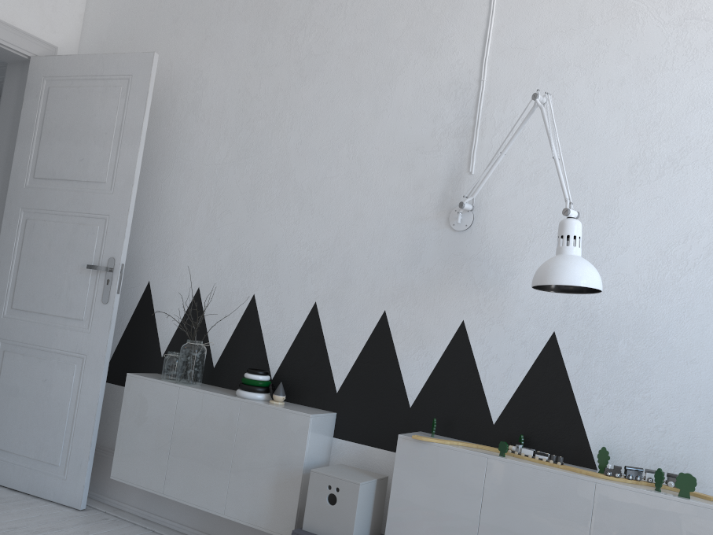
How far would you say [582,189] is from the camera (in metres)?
2.31

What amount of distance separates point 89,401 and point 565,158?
2228mm

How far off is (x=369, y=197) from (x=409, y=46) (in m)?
0.60

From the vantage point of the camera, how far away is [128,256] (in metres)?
3.35

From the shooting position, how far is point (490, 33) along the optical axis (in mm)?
2554

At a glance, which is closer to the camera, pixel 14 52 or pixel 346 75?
pixel 346 75

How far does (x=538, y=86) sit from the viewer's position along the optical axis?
2441mm

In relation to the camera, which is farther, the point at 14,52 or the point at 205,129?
the point at 14,52

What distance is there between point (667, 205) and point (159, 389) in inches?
80.7

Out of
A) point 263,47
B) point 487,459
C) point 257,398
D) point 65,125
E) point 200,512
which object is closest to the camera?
point 487,459

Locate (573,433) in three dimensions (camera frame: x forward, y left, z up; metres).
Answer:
(2.21, -0.69, -0.53)

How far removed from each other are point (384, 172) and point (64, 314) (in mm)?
1626

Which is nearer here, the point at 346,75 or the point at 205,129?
the point at 346,75

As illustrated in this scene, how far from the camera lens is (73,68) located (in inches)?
132

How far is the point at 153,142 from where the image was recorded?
11.1 feet

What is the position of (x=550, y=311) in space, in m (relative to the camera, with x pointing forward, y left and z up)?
(2.30, -0.64, -0.14)

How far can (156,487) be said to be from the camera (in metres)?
2.82

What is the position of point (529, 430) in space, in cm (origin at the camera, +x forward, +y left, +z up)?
(228, -57, -54)

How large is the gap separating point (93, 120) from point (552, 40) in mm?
2078

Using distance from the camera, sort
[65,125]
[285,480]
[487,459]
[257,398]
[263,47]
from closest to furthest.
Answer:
[487,459] < [285,480] < [257,398] < [263,47] < [65,125]

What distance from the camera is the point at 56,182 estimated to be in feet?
10.9

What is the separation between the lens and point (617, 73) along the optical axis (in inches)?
91.0

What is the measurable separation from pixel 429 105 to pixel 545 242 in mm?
705
